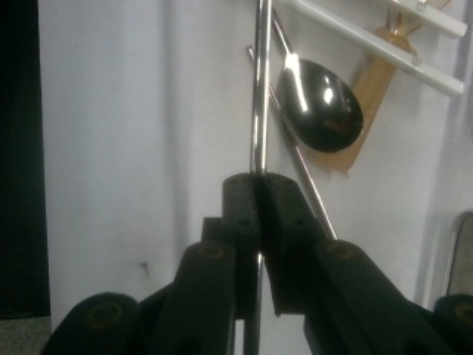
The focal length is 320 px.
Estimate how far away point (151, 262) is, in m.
0.167
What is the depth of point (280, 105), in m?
0.161
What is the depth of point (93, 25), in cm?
14.3
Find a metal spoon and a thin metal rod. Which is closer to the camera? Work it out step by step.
Metal spoon: at (320, 105), depth ≈ 15.0 cm
Thin metal rod: at (311, 188), depth ≈ 18.0 cm
Comparison: 15.0 < 18.0
Closer to the camera: metal spoon
